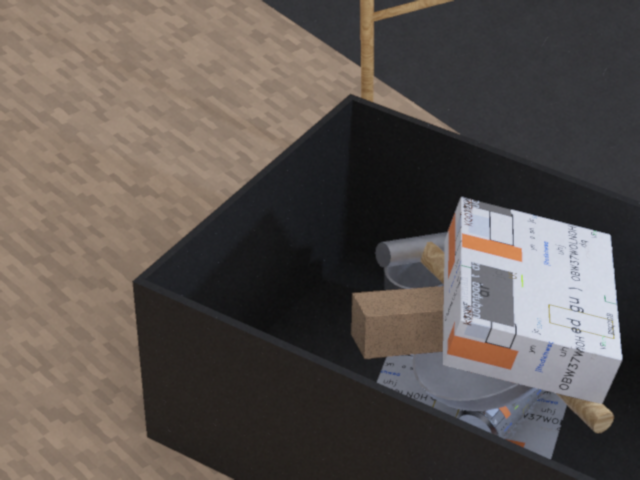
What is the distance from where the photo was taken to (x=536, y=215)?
2.380 m

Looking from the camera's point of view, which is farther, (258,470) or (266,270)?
(266,270)

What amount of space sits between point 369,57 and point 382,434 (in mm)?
617

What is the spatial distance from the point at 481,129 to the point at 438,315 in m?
1.653

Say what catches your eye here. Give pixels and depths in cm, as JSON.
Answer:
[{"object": "box", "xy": [398, 322], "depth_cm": 221.3}]

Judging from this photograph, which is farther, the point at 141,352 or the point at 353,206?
the point at 353,206

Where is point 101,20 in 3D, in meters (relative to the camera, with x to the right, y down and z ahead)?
(-0.303, -0.304, 2.995)

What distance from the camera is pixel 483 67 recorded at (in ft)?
13.109

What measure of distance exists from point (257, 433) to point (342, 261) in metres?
0.398

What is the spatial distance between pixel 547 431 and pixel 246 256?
1.242ft

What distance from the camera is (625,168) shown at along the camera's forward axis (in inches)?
147.41

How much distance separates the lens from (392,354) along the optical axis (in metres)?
2.226

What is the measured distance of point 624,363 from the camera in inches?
95.15

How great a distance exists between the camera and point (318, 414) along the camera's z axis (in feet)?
7.033

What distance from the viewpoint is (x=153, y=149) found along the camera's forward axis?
275.6cm

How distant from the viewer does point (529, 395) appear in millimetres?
2324

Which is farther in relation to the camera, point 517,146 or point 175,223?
point 517,146

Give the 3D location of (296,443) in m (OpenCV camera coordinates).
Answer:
(-0.024, 0.206, 2.191)
